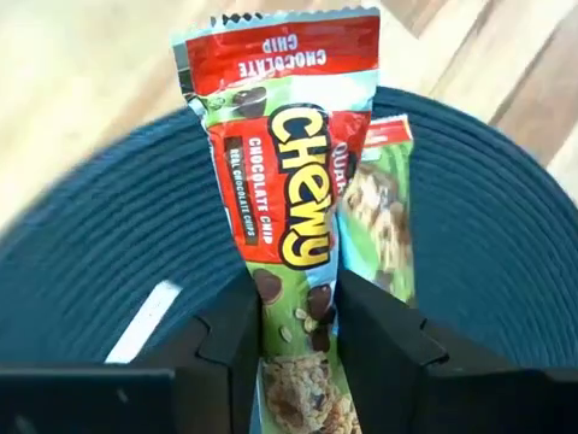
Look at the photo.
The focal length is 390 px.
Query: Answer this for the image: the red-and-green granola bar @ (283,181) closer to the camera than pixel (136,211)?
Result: yes
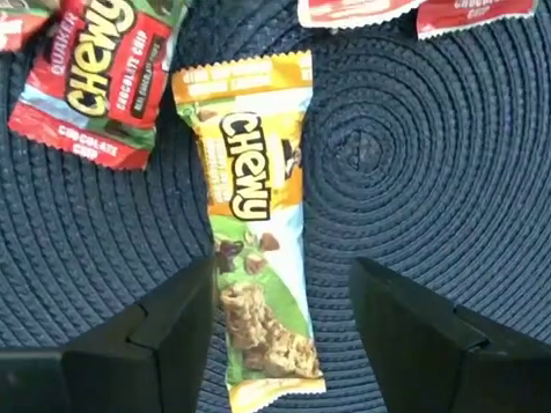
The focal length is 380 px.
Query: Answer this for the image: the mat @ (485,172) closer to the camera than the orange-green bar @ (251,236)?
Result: no
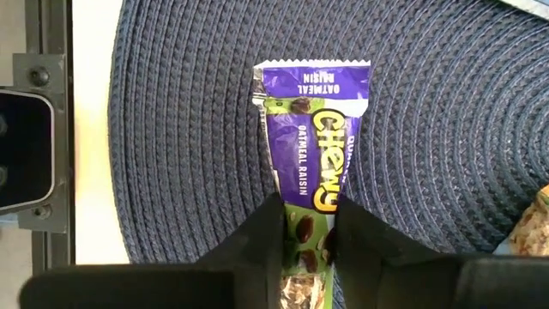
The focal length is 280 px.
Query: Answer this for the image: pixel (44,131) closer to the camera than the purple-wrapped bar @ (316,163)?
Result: no
